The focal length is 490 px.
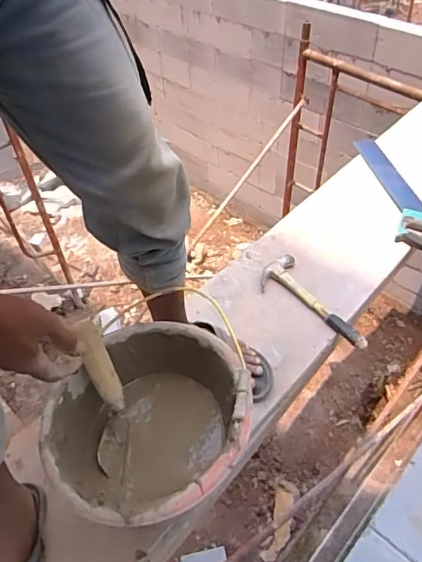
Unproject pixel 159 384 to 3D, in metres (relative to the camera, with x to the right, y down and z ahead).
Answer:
(-0.081, 0.163, 0.803)

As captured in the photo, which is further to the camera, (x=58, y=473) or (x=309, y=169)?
(x=309, y=169)

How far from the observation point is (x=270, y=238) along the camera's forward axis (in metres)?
1.195

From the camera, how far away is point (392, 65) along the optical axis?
2.472 meters

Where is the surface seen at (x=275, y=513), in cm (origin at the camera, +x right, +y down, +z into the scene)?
(30.3, 105.7, 229.3)

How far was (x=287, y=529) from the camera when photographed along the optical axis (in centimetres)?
222.5

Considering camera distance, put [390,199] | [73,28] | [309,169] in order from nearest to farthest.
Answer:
[73,28] → [390,199] → [309,169]

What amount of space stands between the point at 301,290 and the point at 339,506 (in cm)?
157.7

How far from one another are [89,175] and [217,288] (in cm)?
59.1

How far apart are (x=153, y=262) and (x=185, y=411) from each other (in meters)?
0.249

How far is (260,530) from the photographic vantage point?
88.74 inches

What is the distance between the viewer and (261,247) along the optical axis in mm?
1182

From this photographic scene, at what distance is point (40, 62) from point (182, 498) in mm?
500

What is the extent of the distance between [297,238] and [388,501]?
62.7 centimetres

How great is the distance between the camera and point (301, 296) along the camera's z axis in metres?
1.053

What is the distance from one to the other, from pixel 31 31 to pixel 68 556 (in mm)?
678

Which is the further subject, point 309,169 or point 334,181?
point 309,169

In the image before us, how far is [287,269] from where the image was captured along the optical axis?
1.101 m

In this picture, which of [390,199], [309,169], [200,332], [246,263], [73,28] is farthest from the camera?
[309,169]

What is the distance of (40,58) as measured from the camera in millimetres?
467

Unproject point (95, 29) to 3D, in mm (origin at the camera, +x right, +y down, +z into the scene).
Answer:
(-115, -256, 483)

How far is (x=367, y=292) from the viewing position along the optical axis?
1.060 meters

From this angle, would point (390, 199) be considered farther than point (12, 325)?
Yes
